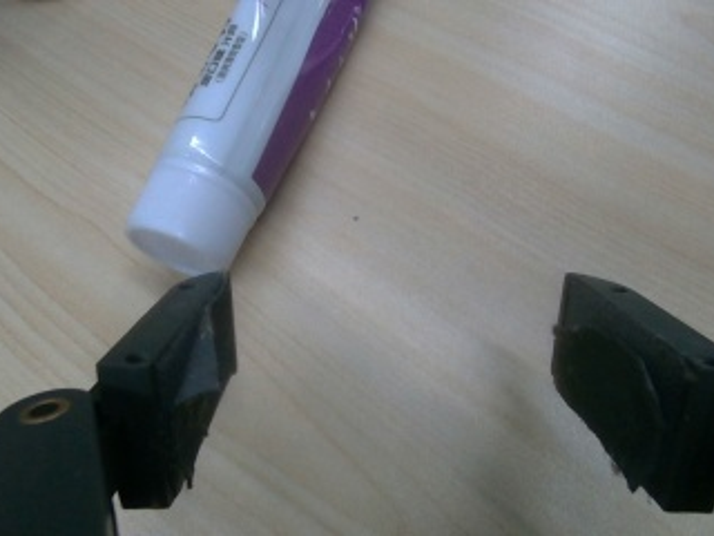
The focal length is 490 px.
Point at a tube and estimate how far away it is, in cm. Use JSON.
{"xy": [286, 39], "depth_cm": 13.8}
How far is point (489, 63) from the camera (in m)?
0.164
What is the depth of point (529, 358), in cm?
12.4
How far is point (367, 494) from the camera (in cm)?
11.4
